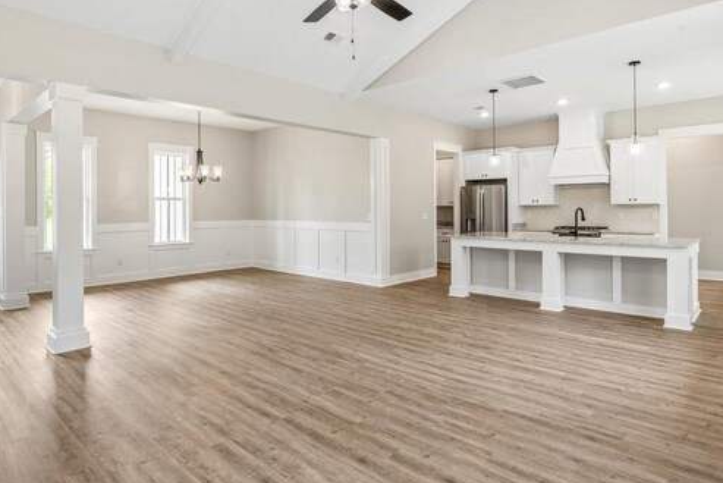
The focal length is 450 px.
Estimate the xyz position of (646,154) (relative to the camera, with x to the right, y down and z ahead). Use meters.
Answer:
(4.48, -1.38, 7.16)

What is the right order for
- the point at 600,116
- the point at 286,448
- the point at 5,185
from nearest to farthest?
1. the point at 286,448
2. the point at 5,185
3. the point at 600,116

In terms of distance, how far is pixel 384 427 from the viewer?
271cm

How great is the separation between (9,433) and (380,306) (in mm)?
4073

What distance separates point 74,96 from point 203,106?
1.25 metres

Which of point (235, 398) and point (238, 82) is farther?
point (238, 82)

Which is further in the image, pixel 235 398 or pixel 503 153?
pixel 503 153

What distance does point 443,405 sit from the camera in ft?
9.83

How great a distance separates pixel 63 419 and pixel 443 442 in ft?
7.65

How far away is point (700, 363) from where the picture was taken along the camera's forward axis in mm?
3771

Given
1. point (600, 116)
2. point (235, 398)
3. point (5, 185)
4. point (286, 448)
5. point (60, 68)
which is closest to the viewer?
point (286, 448)

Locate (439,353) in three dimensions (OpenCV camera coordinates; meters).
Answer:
(0.68, 0.98, 4.06)

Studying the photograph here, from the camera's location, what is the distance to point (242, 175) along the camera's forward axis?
9870 mm

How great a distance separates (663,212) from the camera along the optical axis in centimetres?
726

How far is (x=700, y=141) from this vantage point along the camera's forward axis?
26.2 feet

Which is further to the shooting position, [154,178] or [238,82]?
[154,178]

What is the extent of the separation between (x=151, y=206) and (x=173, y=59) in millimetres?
4575

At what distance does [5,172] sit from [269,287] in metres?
3.99

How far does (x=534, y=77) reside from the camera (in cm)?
564

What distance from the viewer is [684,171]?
8.18 metres

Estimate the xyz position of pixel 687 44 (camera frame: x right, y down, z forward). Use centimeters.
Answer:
(333, -202, 460)

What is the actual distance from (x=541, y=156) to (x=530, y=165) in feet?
0.85

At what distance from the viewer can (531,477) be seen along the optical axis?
222 cm
